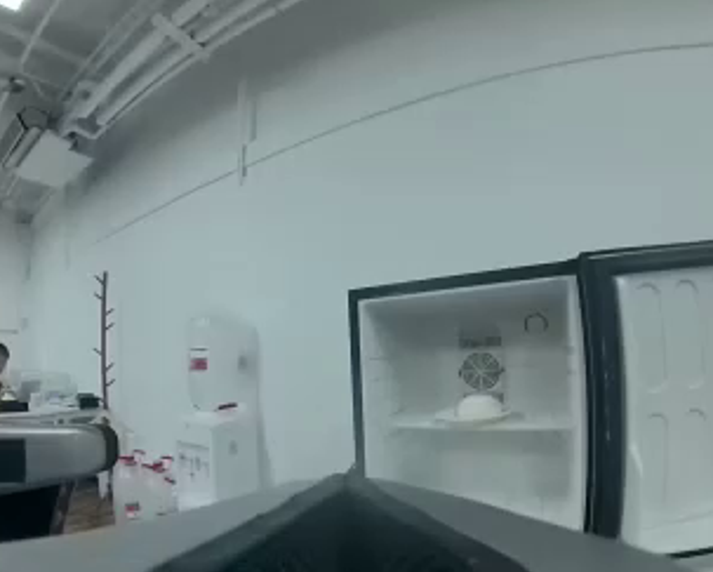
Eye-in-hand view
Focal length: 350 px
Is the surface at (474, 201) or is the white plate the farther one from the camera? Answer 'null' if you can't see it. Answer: the surface at (474, 201)
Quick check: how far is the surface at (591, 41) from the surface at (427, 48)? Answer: 26.9 inches
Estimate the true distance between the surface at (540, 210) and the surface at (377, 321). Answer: 31.4 inches
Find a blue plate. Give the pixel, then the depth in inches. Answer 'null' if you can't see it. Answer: null
